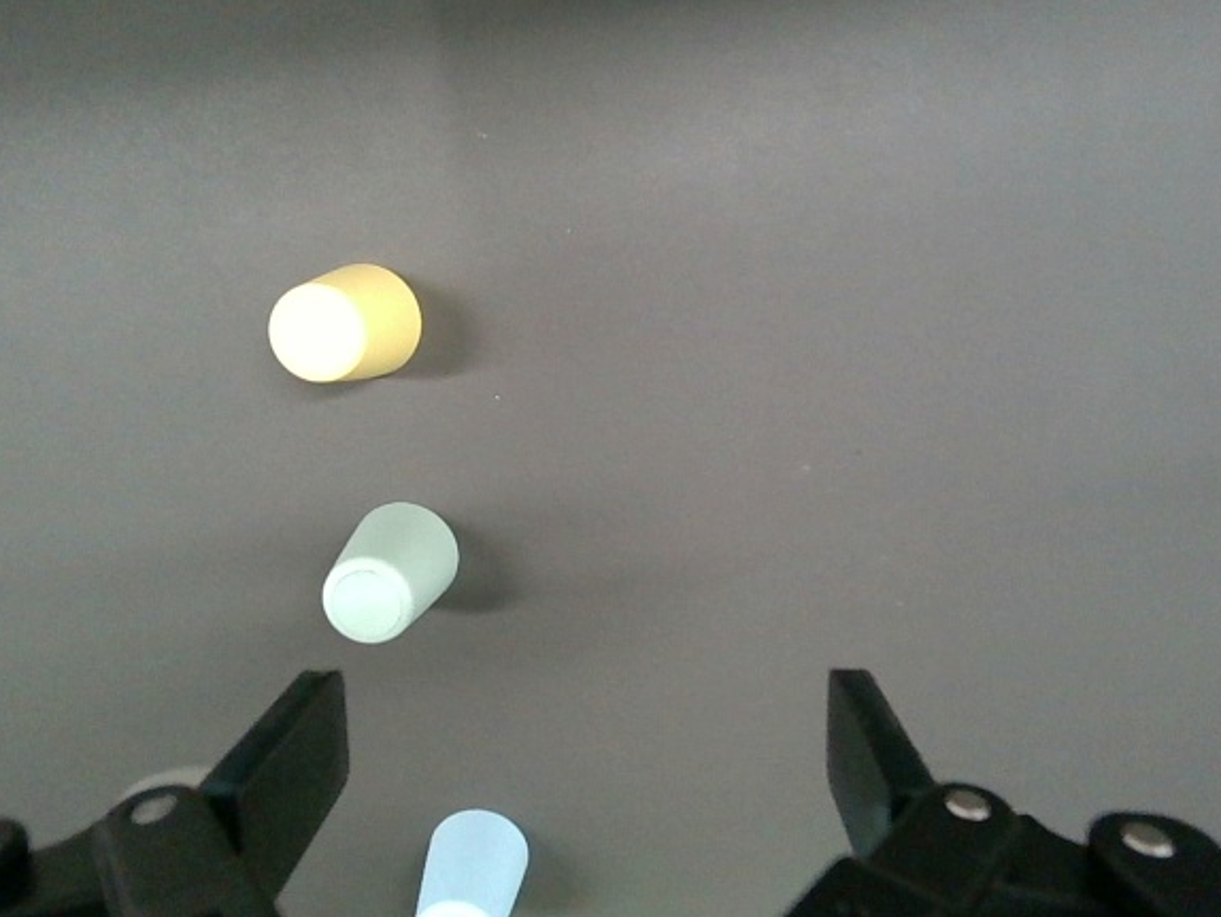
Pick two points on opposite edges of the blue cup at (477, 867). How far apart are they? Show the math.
True size ≈ 7.4 cm
Opposite edges: (427, 858), (525, 876)
Size in pixels = √((525 − 427)² + (876 − 858)²) = 100 px
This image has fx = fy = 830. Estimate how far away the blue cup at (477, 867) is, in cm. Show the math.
Depth = focal length × true size / size in pixels = 830 × 7.4 / 100 = 61.4 cm
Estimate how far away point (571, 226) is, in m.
0.540
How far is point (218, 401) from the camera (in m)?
0.565
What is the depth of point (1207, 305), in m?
0.547
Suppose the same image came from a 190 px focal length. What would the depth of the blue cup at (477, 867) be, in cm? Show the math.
Depth = focal length × true size / size in pixels = 190 × 7.4 / 100 = 14.1 cm
